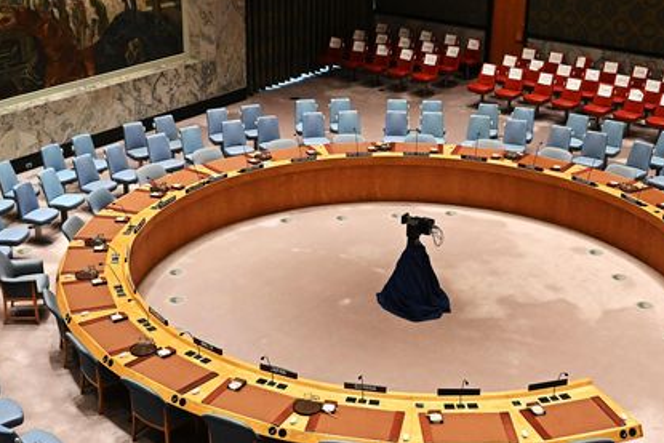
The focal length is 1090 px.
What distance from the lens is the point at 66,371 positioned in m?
10.8

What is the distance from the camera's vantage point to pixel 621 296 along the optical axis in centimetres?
1261

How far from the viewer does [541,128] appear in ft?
59.8

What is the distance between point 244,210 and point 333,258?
1634 mm

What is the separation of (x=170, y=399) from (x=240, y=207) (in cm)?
541

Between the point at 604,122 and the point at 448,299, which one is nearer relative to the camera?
the point at 448,299

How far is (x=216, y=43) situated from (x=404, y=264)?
810cm

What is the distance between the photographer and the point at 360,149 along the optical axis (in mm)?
14914

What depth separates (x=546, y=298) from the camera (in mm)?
12532

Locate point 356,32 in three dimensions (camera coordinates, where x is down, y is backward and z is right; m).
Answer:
(-3.59, -20.70, 0.45)

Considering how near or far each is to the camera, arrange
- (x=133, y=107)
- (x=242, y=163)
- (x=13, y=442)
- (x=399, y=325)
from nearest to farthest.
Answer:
(x=13, y=442) < (x=399, y=325) < (x=242, y=163) < (x=133, y=107)

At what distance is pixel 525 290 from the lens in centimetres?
1271

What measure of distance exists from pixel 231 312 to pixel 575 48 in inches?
409

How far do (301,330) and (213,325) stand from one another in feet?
3.15

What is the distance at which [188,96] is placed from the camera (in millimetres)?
18488

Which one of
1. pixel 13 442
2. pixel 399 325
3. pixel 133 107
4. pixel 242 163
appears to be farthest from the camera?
pixel 133 107

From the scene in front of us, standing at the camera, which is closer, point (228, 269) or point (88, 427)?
point (88, 427)

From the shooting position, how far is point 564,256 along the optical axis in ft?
44.6

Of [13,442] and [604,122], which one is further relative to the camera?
[604,122]

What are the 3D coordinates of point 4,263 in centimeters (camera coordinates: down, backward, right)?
(45, -1161, -353)

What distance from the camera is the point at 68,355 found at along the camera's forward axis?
35.5 feet

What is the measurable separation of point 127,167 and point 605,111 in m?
7.75

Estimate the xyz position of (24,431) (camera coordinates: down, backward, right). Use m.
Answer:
(1.90, -9.85, -2.79)
